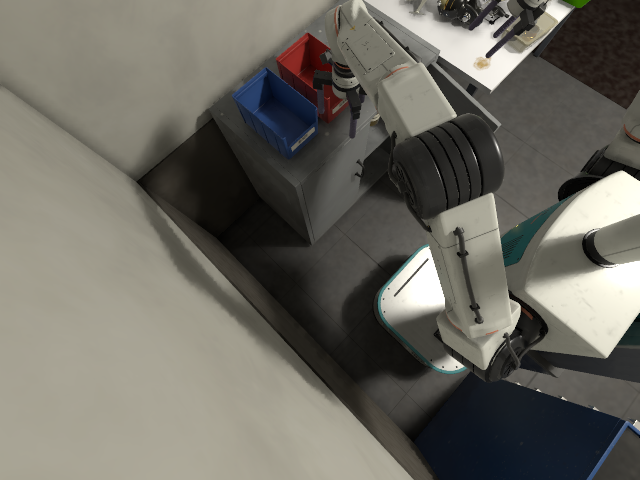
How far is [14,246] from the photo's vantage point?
0.826 feet

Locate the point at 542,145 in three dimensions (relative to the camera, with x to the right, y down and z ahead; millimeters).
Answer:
(1373, -583, 1861)

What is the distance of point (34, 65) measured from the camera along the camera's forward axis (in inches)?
26.13

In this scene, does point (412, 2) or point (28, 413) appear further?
point (412, 2)

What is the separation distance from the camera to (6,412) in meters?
0.147

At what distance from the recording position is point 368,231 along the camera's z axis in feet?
5.788

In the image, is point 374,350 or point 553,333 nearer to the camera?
point 553,333

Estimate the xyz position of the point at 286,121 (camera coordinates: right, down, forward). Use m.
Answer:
(-0.116, -0.412, 1.048)

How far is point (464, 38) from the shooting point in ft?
3.861

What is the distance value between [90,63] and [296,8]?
27.98 inches

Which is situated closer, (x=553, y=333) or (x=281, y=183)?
(x=553, y=333)

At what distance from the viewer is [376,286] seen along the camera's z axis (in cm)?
167.7

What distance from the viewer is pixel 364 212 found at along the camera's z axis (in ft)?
5.895

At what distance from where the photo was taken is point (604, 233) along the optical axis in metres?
0.478

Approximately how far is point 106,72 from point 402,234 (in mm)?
1471

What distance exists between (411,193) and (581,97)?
238.2 cm

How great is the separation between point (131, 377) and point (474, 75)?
135.9cm

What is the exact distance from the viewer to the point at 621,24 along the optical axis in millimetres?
2075

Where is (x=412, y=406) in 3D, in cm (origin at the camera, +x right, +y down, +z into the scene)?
(46.3, 83.3, 150.9)

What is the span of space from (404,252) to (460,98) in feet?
2.802

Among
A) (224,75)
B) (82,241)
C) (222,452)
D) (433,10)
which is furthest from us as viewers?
(433,10)

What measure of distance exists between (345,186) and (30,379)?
1.304 meters

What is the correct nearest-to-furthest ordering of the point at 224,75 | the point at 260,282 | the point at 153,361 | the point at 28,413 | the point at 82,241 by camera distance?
the point at 28,413
the point at 153,361
the point at 82,241
the point at 224,75
the point at 260,282
